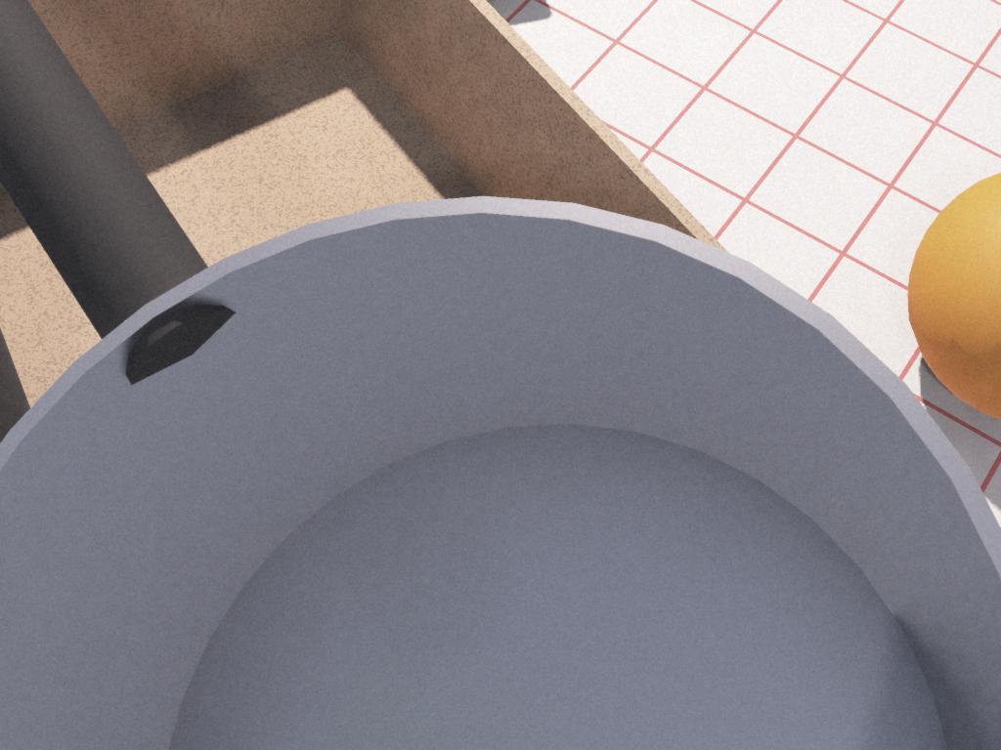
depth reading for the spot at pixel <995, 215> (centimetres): 39.9
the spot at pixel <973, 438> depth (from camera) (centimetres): 43.5
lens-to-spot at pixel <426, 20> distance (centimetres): 44.2
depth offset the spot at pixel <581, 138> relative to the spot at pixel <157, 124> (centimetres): -7.7
